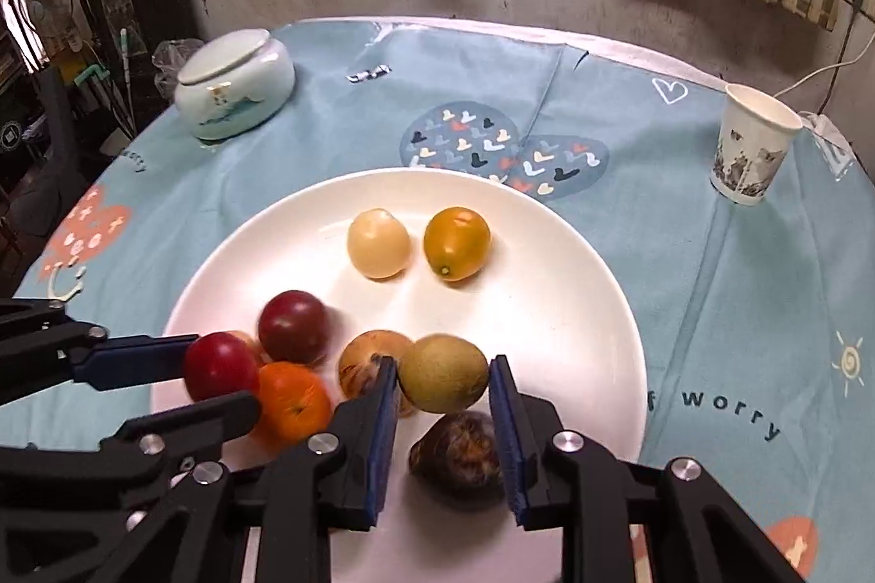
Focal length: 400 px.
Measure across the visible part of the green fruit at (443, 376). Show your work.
True span: about 2.6 cm
Endpoints: (441, 414), (446, 333)
Apparent span = sqrt((446 - 441)^2 + (414 - 333)^2) = 81 px
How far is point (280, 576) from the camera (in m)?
0.042
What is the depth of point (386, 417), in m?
0.093
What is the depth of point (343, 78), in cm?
38.1
